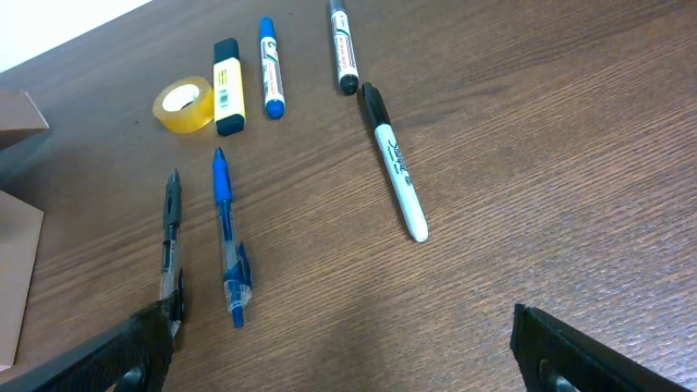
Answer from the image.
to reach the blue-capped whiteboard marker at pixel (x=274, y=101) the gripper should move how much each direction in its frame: I can touch the blue-capped whiteboard marker at pixel (x=274, y=101) with my fingertips by moving 2.3 inches to the left, 0.8 inches up and 8.6 inches forward.
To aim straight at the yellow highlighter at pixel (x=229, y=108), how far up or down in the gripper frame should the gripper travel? The up/down offset of the yellow highlighter at pixel (x=229, y=108) from the tool axis, in the tool frame, is 0.6 inches up.
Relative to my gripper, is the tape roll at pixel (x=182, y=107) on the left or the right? The side of the gripper that the tape roll at pixel (x=182, y=107) is on is the left.
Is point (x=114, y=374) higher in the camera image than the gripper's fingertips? No.
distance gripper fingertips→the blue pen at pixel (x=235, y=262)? Measured from the fingertips, the blue pen at pixel (x=235, y=262) is 5.6 inches away.
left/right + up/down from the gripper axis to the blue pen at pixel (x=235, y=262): The in-plane displacement from the gripper axis to the blue pen at pixel (x=235, y=262) amounts to 2.7 inches to the left and 2.3 inches down.
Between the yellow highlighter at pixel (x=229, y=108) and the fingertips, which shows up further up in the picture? The yellow highlighter at pixel (x=229, y=108) is further up in the picture.
